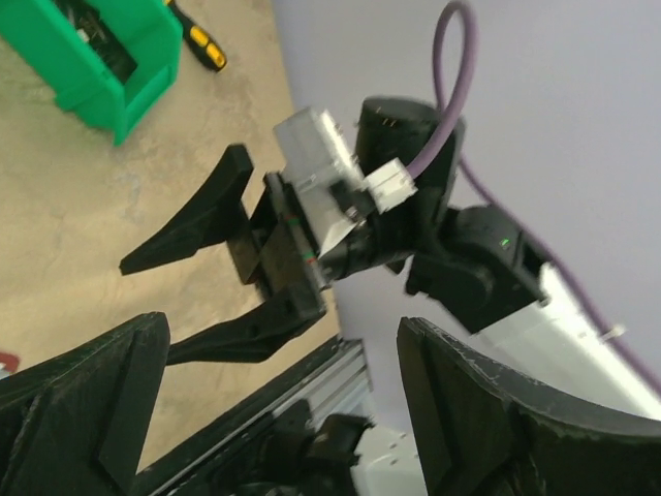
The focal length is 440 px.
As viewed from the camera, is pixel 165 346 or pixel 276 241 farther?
pixel 276 241

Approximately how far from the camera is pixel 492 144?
639mm

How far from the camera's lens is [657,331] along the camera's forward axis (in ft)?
1.89

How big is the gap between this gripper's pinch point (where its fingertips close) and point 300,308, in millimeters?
93

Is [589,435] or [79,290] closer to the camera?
[589,435]

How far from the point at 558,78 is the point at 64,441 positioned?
2.165ft

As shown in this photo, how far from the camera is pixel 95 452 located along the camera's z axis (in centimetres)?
9.3

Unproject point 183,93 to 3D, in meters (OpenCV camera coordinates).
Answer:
(-0.179, -0.187, 0.529)

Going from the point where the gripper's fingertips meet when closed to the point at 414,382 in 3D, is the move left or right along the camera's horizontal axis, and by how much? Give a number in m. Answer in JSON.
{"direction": "right", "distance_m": 0.041}

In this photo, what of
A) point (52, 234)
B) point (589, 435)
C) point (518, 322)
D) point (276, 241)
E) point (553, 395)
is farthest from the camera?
point (52, 234)

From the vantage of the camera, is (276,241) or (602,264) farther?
(602,264)

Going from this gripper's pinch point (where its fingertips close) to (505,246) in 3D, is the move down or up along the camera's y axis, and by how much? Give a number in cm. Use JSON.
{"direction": "up", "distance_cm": 2.7}

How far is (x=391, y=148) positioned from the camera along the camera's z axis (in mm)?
290

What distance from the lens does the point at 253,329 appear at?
262mm

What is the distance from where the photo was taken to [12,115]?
0.36m

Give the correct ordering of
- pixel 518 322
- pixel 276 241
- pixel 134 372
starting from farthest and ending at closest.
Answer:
pixel 518 322 → pixel 276 241 → pixel 134 372

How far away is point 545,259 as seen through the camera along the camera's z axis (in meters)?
0.32

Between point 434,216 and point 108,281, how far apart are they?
0.31m

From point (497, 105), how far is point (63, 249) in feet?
1.85

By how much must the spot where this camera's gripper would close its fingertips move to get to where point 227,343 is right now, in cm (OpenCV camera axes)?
(-4.6, 3.3, 11.9)

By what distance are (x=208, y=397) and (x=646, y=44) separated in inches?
25.71

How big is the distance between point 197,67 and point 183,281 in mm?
275

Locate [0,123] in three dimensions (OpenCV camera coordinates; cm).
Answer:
(-27.3, -10.3, 34.9)

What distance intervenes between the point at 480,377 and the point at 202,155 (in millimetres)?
512

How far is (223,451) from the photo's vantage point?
1.662ft

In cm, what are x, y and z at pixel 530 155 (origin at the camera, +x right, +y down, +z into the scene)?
(27.0, -12.5, 61.6)

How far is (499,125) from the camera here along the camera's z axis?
630 mm
